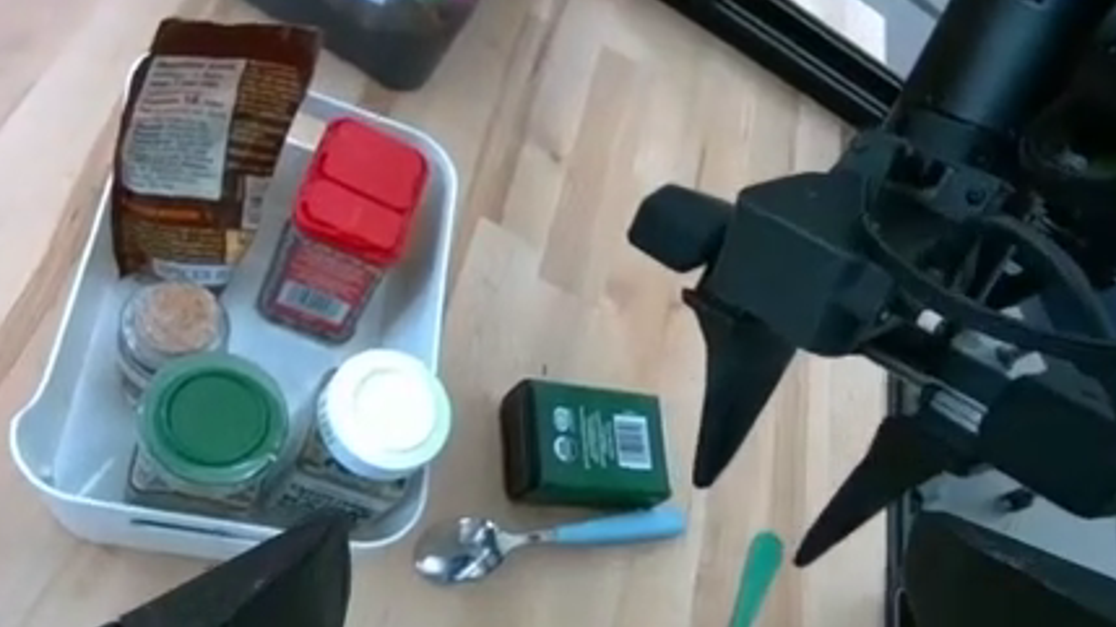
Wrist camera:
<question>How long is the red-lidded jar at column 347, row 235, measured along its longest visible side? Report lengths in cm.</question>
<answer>9.9 centimeters.</answer>
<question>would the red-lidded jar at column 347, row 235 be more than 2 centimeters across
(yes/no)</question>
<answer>Yes.</answer>
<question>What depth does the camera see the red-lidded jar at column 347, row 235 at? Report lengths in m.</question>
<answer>0.337 meters.</answer>
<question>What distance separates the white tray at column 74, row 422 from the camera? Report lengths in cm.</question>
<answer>34.2 centimeters.</answer>
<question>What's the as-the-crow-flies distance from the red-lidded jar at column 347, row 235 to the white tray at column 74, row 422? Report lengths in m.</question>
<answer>0.136 meters.</answer>
